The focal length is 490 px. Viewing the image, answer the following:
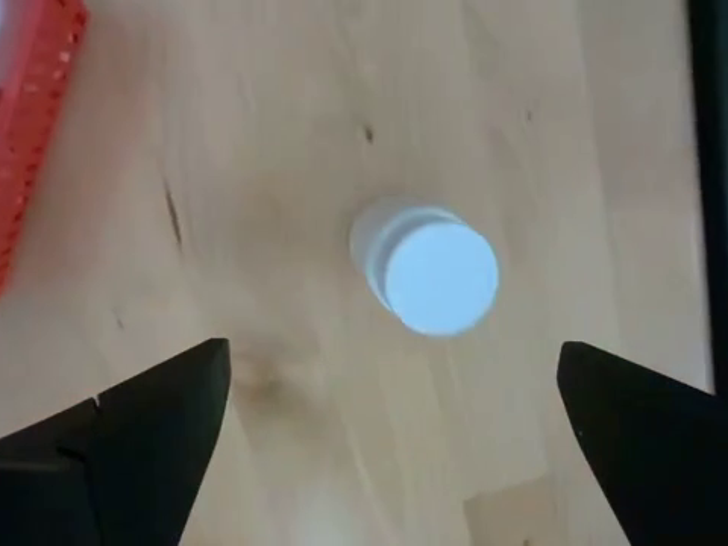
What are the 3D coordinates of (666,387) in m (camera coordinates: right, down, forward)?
(0.049, 0.019, 0.082)

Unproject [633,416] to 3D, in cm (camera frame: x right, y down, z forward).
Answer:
(4.3, 2.3, 8.1)

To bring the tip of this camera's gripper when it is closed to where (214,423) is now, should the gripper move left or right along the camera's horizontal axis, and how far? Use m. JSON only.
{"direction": "left", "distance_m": 0.034}

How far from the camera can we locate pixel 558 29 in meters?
0.222

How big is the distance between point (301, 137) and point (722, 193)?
206 millimetres

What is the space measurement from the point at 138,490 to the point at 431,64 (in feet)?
0.653

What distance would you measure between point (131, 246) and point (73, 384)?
0.226ft

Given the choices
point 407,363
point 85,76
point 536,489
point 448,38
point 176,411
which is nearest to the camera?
point 176,411

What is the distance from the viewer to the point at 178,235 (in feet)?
0.681

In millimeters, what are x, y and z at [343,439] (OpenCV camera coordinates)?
(-10, 81, 238)

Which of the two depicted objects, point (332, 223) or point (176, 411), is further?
point (332, 223)

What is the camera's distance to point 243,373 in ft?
0.735

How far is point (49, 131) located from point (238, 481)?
176mm

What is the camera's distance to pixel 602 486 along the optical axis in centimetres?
8.9

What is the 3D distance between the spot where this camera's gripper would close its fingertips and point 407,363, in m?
0.131

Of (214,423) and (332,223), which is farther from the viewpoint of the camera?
(332,223)

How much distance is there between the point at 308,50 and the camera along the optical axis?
204mm

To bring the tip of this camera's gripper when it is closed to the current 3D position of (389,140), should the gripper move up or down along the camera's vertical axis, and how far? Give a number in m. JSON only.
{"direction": "up", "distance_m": 0.078}

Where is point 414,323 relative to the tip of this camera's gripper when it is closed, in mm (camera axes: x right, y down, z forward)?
(13, -4, 49)

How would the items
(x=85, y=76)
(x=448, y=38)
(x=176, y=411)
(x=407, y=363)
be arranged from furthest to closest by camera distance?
(x=407, y=363) → (x=448, y=38) → (x=85, y=76) → (x=176, y=411)

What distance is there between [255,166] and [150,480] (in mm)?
157

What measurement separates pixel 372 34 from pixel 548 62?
0.263 feet

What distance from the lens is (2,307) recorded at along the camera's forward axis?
0.200 meters

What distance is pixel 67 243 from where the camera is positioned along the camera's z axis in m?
0.200

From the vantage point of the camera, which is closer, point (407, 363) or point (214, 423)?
point (214, 423)

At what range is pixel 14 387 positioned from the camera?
8.14 inches

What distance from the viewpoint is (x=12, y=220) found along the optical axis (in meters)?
0.178
